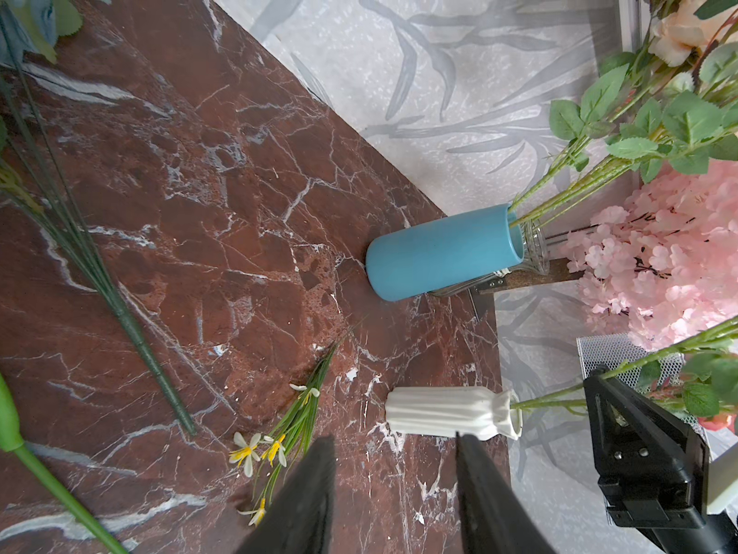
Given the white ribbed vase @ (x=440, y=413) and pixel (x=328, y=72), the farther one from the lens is pixel (x=328, y=72).
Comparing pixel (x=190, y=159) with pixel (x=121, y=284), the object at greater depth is pixel (x=190, y=159).
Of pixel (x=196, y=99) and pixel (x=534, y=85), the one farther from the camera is pixel (x=534, y=85).
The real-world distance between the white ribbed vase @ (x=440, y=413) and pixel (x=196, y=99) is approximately 42.8 centimeters.
